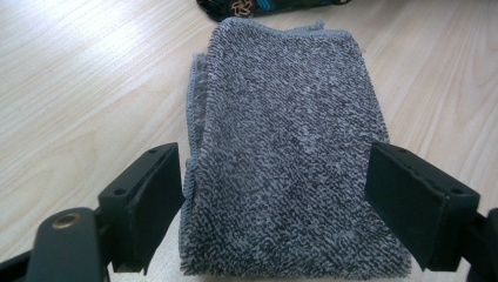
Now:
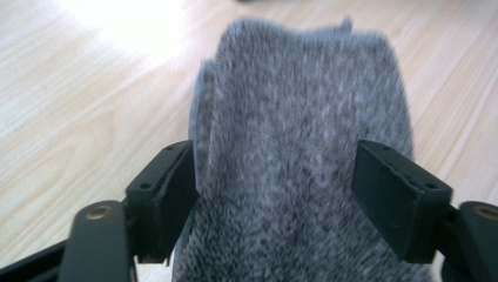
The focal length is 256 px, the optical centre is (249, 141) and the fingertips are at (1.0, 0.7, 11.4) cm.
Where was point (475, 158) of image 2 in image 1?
[439, 158]
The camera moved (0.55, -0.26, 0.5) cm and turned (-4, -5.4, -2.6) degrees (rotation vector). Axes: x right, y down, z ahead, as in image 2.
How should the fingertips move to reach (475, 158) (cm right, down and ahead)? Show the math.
In image 1: (439, 158)
Lens distortion: small
With the camera's turn undone = (439, 158) rotated by (4, 5.4, 2.6) degrees = (478, 151)
Parallax in y = 151 − 158 = -7 px, too small to triangulate
Estimated depth ≈ 13.6 cm
Right of the camera = (x − centre x) × depth ÷ focal length = (475 − 249) × 13.6 ÷ 256 = 12.0 cm
Down from the camera = (y − centre y) × depth ÷ focal length = (158 − 141) × 13.6 ÷ 256 = 0.9 cm
From the fingertips = (right, down, depth) − fingertips = (12.0, 0.9, 13.6) − (1.0, 0.7, 11.4) = (11.0, 0.2, 2.2) cm
If I closed now, would that point be between the fingertips? no
